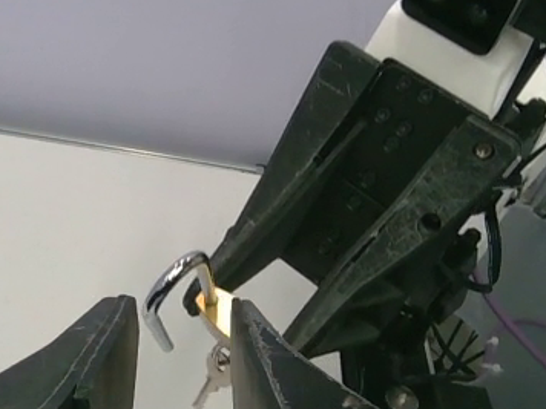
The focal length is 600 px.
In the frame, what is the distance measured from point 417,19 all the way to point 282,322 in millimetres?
402

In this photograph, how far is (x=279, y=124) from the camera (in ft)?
2.611

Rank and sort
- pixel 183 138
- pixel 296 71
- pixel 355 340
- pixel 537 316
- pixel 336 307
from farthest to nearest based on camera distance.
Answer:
pixel 183 138 → pixel 296 71 → pixel 537 316 → pixel 355 340 → pixel 336 307

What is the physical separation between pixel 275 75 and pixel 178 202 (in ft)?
0.647

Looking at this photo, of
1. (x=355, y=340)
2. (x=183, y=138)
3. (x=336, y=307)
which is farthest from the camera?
(x=183, y=138)

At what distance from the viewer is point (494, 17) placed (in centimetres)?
22.8

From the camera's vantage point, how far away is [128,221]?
25.90 inches

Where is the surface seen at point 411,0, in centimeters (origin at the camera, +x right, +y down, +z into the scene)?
(5.2, -7.8, 24.1)

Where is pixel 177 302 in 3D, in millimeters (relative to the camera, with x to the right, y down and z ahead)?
(-95, 97, 584)

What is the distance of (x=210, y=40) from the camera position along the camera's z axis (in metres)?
0.717

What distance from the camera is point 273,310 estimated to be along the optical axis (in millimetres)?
606

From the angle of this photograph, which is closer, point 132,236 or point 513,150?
point 513,150

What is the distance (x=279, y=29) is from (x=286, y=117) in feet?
0.391

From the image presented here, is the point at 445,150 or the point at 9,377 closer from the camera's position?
the point at 9,377

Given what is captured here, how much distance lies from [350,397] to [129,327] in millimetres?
61

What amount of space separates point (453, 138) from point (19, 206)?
531 mm

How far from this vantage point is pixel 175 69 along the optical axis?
74.2 cm

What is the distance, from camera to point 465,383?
58.3cm

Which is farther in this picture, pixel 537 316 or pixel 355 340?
pixel 537 316

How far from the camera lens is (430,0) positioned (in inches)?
9.32

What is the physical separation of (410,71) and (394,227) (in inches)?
2.57

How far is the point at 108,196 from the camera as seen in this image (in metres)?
0.680

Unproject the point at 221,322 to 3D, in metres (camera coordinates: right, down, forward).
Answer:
(-0.017, 0.040, 0.199)
